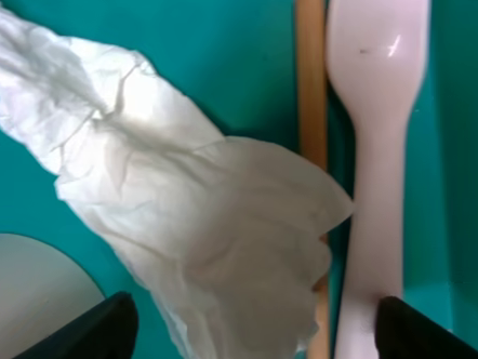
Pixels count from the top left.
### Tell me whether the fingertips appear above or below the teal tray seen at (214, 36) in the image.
below

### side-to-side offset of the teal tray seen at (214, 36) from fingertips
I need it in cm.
left 1.1

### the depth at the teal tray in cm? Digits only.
9.5

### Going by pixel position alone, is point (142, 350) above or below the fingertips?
below

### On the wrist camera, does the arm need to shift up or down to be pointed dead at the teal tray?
up

